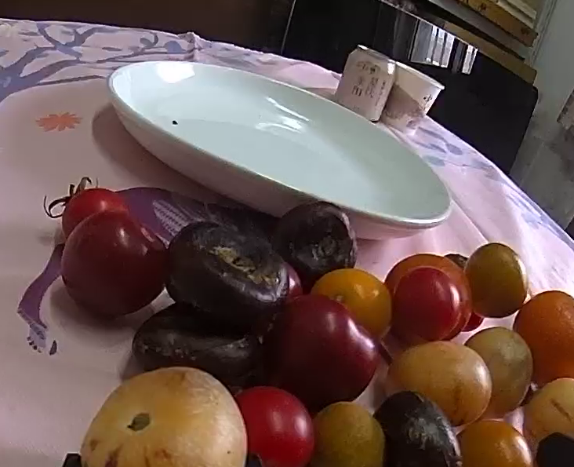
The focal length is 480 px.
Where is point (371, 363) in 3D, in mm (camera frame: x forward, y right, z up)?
(165, 31, -44)

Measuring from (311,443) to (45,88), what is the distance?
35.7cm

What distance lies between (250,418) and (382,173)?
0.308 meters

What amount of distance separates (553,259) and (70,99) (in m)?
0.475

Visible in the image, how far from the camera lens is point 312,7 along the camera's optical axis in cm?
123.3

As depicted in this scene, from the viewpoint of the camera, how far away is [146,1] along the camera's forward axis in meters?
1.148

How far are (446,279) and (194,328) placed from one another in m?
0.111

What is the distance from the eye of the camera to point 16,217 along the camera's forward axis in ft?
0.662

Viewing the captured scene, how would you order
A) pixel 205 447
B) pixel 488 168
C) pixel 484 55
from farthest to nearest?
1. pixel 484 55
2. pixel 488 168
3. pixel 205 447

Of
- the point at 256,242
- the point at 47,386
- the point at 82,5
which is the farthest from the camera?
the point at 82,5

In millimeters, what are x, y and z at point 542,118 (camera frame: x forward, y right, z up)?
(1654, 1001, 488)

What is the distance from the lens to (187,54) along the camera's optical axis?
594mm

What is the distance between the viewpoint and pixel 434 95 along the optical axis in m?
0.624

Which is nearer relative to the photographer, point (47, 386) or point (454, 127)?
point (47, 386)

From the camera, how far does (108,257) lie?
15.8 centimetres

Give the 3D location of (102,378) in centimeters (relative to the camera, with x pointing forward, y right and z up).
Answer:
(14.6, -6.1, -4.7)

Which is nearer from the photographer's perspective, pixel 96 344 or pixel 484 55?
pixel 96 344

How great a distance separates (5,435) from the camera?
111 mm

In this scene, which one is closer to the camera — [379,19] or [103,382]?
[103,382]

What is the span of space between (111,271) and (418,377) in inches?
4.63

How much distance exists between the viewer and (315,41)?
127.9cm

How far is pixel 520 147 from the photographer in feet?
5.718

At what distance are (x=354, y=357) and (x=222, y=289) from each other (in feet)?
0.166
